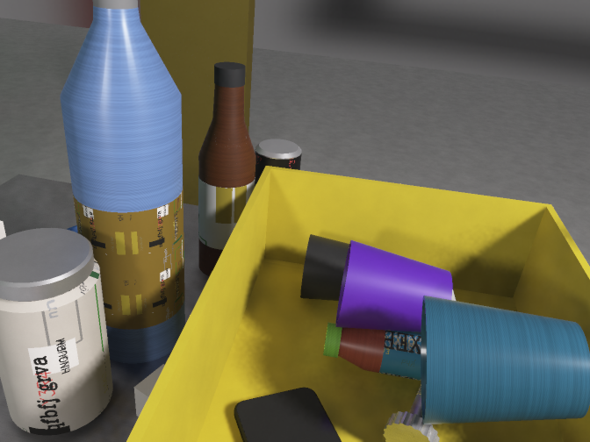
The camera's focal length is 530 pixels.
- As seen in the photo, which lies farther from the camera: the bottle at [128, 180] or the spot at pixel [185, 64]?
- the spot at pixel [185, 64]
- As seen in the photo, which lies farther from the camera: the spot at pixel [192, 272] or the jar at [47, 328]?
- the spot at pixel [192, 272]
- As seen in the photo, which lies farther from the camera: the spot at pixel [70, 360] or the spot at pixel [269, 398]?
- the spot at pixel [269, 398]
